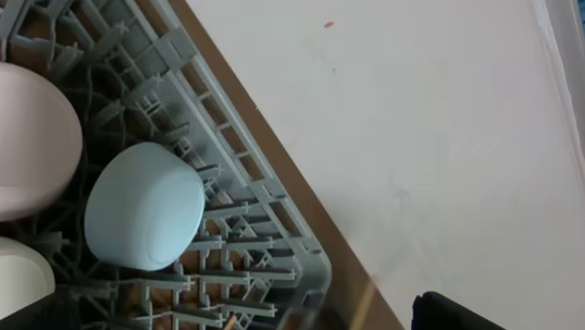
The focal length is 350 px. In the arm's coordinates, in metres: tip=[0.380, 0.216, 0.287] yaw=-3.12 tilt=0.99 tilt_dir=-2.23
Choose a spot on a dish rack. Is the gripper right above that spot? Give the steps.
Dish rack: at (151, 105)
Going straight down, the gripper lands at: (6, 286)
Error right in the picture ≈ 0.113 m
Error up in the picture ≈ 0.202 m
Picture right, in the arm's axes = (cos(yaw), sin(yaw)) = (cos(-3.12), sin(-3.12)) = (-1.000, -0.022)
Picture up, in the arm's axes = (-sin(yaw), cos(yaw)) = (0.022, -1.000)
Move = error right × picture right + error up × picture up = 0.113 × (-1.000, -0.022) + 0.202 × (0.022, -1.000) = (-0.109, -0.204) m
New position = tip + move = (0.380, 0.216) + (-0.109, -0.204) = (0.271, 0.012) m
Distance to move = √((-0.109)² + (-0.204)²) = 0.231 m
Lined up (within 0.02 m)? 0.231 ≥ 0.02, so no
